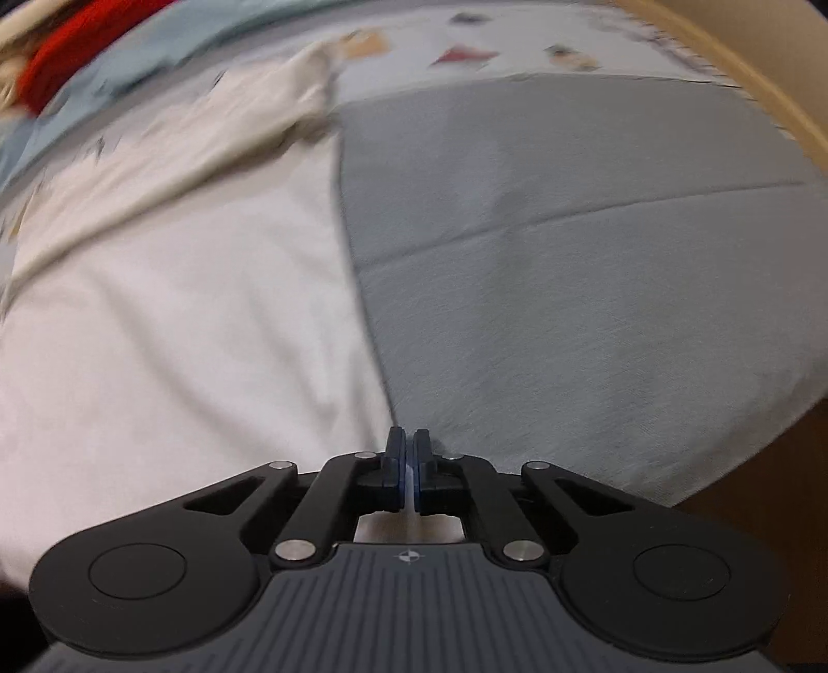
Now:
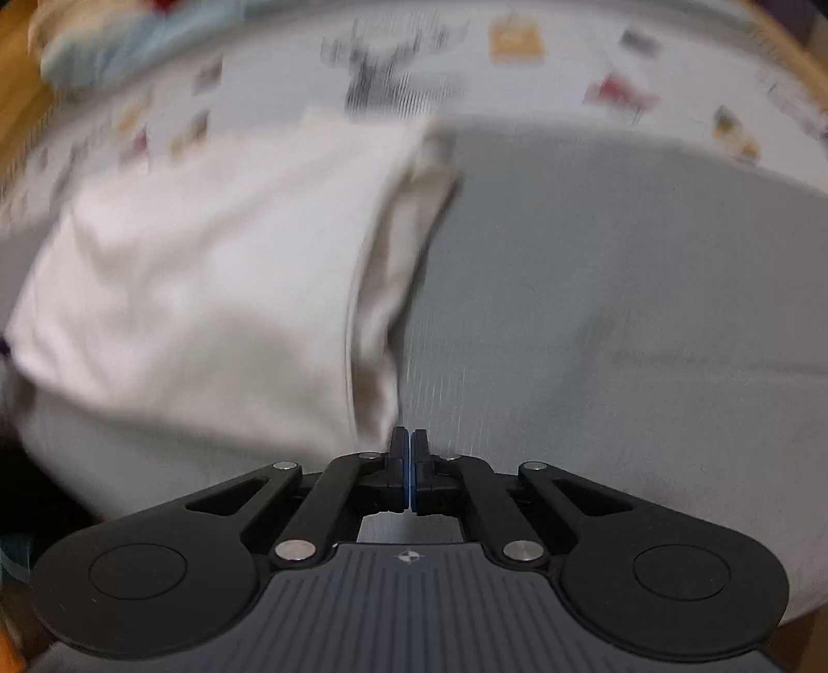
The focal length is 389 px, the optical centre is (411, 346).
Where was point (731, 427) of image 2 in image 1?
[670, 242]
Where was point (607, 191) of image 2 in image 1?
[475, 116]
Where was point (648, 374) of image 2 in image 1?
[572, 222]
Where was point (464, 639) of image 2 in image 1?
on the gripper
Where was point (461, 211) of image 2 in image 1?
[353, 163]
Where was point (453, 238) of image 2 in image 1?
[353, 182]
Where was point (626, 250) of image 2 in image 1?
[508, 148]
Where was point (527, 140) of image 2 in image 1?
[393, 103]
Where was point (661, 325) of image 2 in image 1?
[564, 187]
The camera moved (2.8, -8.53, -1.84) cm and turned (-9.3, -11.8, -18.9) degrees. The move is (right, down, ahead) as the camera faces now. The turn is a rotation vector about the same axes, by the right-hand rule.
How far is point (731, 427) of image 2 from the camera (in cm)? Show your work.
In image 1: (670, 242)
Lens distortion: too large to triangulate
Depth ≈ 18.2 cm
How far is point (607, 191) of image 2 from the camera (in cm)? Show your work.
In image 1: (475, 116)
Lens distortion: too large to triangulate
Depth ≈ 25.2 cm
